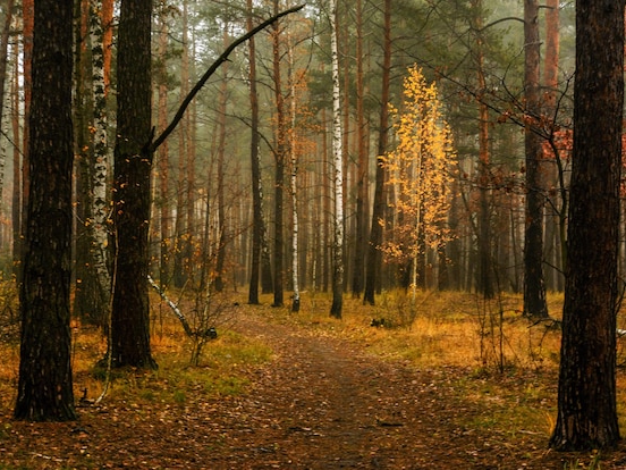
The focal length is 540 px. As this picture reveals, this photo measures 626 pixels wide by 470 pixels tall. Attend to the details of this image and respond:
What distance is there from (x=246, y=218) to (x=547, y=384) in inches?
1363

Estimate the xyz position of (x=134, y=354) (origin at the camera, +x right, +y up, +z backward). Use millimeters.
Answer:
(-2580, -1729, -7868)

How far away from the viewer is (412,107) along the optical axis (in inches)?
712

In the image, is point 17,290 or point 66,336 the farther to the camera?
point 17,290

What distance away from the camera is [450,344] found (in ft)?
37.8

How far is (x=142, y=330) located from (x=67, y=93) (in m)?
3.72

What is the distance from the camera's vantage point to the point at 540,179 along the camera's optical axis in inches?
576

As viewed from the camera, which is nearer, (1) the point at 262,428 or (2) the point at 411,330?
(1) the point at 262,428

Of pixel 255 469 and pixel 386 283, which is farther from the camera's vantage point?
pixel 386 283

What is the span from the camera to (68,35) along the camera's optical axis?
218 inches

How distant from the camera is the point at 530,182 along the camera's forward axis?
1322 centimetres

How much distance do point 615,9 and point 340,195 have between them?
11910mm

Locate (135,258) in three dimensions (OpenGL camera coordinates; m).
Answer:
(-2.55, -0.33, -7.82)

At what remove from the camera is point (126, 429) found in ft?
18.8

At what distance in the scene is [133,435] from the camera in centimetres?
560

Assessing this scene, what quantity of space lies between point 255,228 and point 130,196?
45.0 ft

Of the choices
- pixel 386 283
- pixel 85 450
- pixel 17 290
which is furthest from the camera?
pixel 386 283

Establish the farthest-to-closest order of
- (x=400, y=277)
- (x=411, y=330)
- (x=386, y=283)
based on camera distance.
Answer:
(x=386, y=283), (x=400, y=277), (x=411, y=330)

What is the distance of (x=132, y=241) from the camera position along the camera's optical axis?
25.6 feet

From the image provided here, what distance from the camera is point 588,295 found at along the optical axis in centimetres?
500

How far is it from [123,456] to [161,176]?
532 inches

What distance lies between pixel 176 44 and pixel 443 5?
17.1 metres

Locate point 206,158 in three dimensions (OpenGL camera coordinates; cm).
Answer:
(-796, 575, -4086)
